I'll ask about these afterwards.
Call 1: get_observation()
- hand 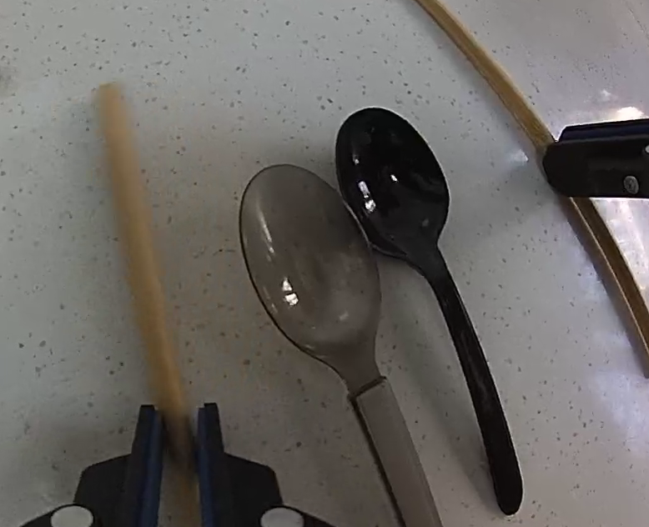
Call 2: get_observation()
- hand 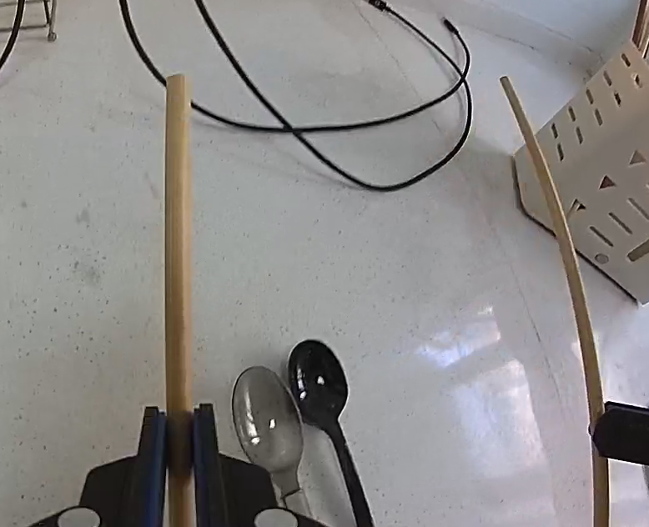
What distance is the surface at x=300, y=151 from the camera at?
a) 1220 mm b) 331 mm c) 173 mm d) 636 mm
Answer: b
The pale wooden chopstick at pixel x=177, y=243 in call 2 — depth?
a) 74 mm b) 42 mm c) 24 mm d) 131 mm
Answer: d
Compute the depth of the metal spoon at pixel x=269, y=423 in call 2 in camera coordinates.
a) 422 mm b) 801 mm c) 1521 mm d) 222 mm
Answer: d
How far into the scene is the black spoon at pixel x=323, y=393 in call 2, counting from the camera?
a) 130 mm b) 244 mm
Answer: b
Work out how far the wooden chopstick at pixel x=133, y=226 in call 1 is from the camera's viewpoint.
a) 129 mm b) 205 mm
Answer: a
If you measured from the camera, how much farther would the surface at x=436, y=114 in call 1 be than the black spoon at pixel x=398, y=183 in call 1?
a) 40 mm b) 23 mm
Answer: b
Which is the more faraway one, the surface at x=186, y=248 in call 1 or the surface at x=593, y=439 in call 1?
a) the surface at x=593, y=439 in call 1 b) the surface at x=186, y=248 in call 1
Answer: a
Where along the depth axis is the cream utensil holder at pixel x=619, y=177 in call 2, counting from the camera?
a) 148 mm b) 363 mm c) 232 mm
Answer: b
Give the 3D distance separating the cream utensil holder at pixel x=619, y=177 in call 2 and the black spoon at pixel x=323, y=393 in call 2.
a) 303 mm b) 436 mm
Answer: a
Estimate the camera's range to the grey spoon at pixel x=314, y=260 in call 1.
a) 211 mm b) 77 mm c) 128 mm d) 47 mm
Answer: c
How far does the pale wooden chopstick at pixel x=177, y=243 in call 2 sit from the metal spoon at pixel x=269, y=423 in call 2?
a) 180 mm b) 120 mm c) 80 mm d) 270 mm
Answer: b
